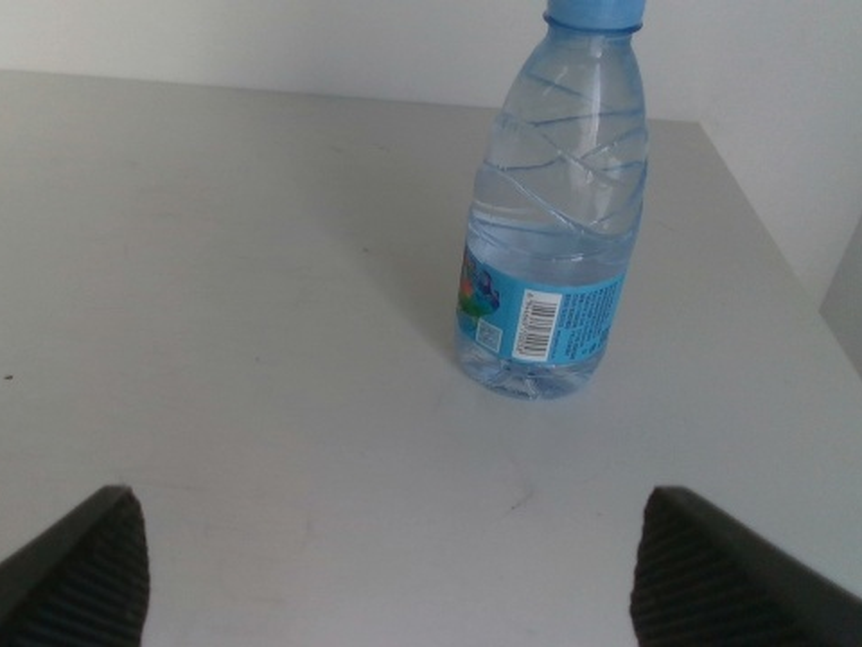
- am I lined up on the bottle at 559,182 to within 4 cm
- No.
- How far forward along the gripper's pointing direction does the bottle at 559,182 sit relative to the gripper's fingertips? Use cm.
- Approx. 18 cm.
